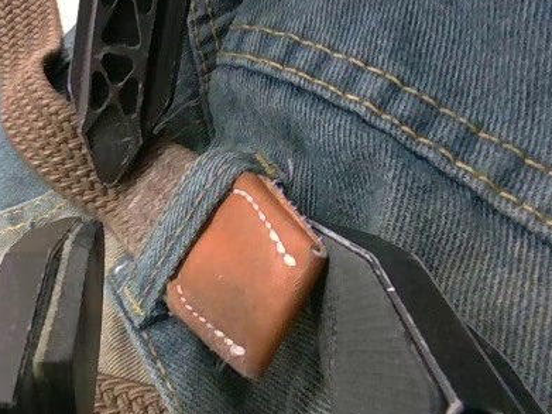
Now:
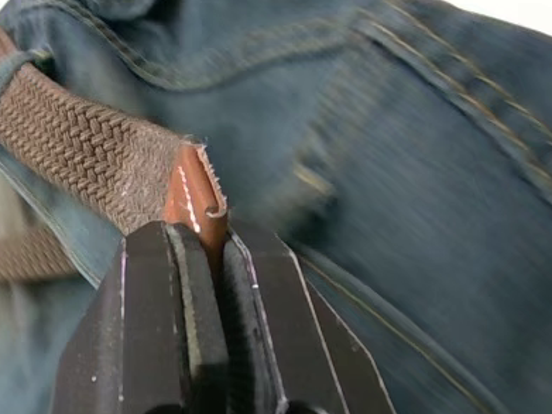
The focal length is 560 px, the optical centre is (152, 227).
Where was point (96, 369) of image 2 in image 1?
on the gripper
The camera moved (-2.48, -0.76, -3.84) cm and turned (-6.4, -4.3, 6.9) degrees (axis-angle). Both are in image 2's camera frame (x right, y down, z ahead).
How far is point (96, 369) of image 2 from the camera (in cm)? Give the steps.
Match in image 1: it moves with the camera, so can't triangulate
Depth by eye ≈ 6.3 cm
